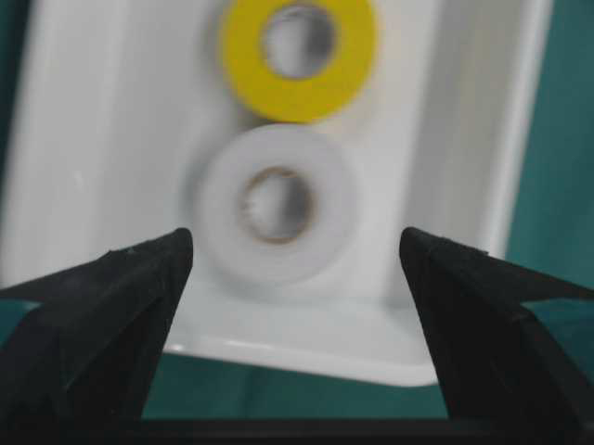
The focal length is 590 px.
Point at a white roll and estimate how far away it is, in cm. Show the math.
Location: (264, 247)
Opposite edges: (276, 124), (276, 283)
Size in the image = 283 - 124 = 159 px
True size ≈ 7.5 cm
Depth = focal length · true size / size in the image = 590 · 7.5 / 159 = 27.8 cm
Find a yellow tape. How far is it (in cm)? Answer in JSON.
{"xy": [279, 97], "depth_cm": 27.6}
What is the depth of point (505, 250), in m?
0.291
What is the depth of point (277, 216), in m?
0.296
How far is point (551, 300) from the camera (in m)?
0.101
